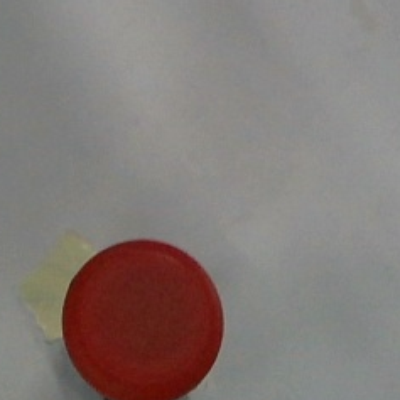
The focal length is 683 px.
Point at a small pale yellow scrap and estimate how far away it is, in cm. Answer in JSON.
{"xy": [47, 282], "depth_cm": 23.1}
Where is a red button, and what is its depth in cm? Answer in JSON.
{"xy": [140, 321], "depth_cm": 15.7}
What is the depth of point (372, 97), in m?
0.270
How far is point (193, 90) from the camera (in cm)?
26.9
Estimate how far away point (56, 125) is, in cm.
26.0
